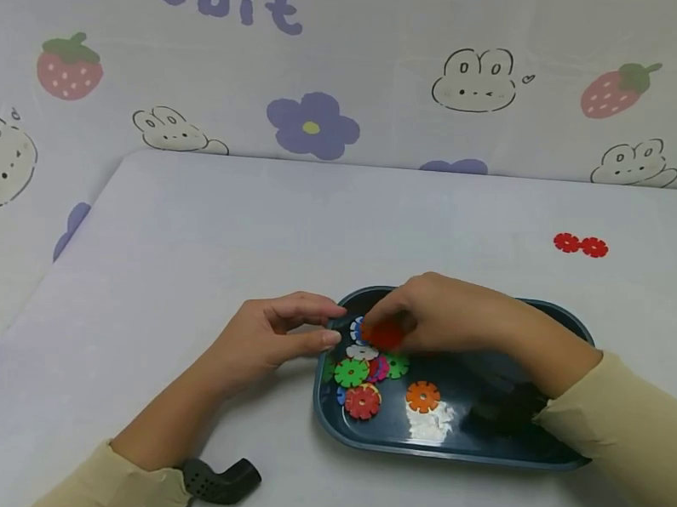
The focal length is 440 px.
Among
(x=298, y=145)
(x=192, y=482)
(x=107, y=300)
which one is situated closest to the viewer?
(x=192, y=482)

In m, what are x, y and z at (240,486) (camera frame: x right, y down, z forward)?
(-0.078, 0.212, 0.378)

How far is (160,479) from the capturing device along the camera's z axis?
0.353 m

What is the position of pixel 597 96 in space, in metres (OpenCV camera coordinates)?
(0.293, -0.199, 0.471)

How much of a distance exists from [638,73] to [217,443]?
1.942 ft

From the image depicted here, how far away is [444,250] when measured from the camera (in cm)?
53.9

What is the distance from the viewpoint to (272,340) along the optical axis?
39.1cm

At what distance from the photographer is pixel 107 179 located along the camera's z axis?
2.065ft

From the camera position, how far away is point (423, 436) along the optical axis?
0.398 meters

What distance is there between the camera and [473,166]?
0.599 meters

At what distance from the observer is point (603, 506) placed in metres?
0.360

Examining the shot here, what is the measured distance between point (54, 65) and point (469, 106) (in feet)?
1.526

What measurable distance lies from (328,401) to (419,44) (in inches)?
16.33

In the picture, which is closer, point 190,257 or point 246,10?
point 246,10

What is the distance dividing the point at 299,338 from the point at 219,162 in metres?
0.371

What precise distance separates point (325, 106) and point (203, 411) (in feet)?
1.312

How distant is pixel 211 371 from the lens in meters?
0.381

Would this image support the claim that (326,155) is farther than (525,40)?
Yes

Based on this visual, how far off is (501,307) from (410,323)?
110 mm

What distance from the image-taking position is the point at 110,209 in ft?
2.013

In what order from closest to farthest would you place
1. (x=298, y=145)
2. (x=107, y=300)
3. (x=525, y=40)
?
(x=525, y=40) → (x=107, y=300) → (x=298, y=145)

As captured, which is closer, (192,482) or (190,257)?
(192,482)

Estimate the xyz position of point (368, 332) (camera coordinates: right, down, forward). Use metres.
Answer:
(0.031, 0.087, 0.438)
